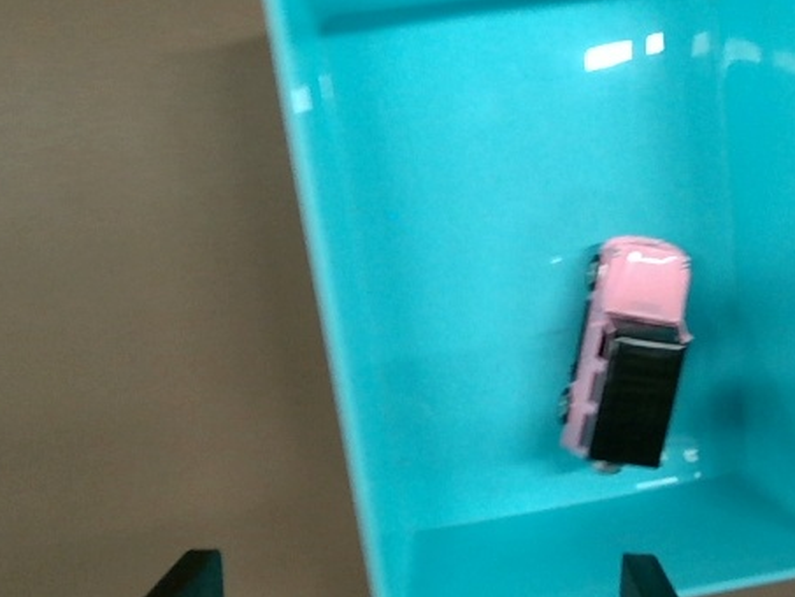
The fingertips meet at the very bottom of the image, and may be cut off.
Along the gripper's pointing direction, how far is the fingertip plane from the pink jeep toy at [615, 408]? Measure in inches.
6.8 in
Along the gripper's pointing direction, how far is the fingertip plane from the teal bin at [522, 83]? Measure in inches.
7.6 in
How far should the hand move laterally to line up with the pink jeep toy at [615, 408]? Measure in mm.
83 mm to the right
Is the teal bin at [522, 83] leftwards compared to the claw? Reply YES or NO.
NO
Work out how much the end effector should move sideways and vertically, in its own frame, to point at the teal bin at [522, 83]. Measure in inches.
1.5 in to the right, then 6.2 in up
